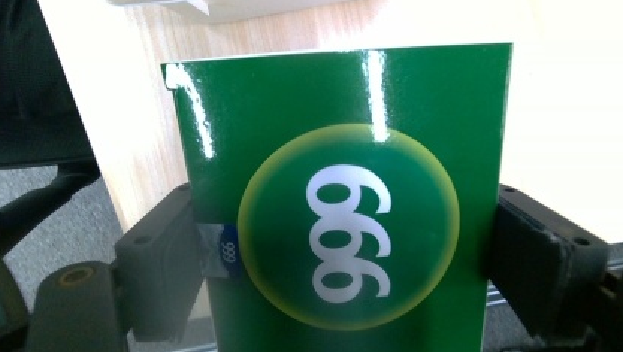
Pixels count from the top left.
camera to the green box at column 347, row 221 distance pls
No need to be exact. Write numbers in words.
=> three inches
